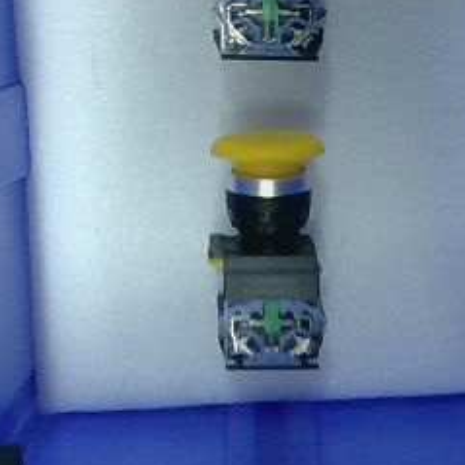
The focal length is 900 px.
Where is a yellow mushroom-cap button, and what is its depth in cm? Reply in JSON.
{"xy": [263, 154], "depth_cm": 27.4}
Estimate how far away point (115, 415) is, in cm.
31.0
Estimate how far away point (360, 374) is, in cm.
31.0
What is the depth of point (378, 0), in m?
0.294
